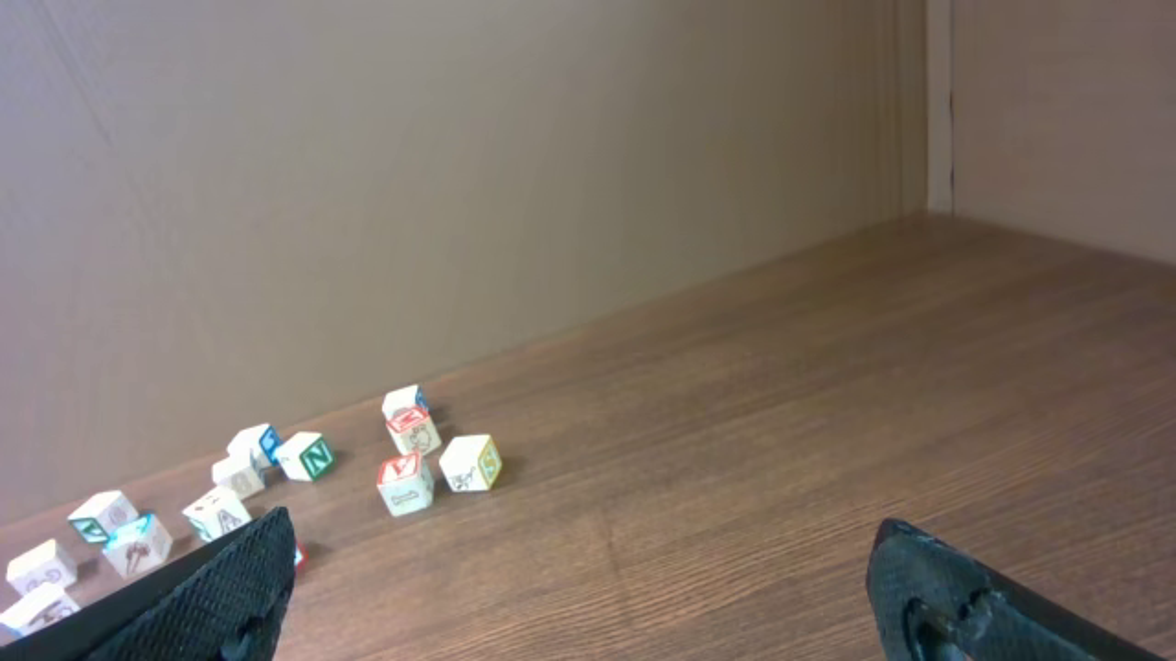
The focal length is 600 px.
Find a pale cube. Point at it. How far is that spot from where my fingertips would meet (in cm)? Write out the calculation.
Where the fingertips would meet: at (580, 548), depth ≈ 9.5 cm
Pale cube: at (471, 461), depth ≈ 42.3 cm
Forward = object depth − fingertip depth = 42.3 − 9.5 = 32.8 cm
Right of the fingertips ≈ -7.9 cm
Down from the fingertips ≈ 5.9 cm
Total distance = √(forward² + right² + down²) = √(32.8² + (-7.9)² + 5.9²) = 34.2 cm
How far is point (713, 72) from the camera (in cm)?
58.4
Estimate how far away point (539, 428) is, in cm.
49.1
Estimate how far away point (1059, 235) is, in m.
0.558
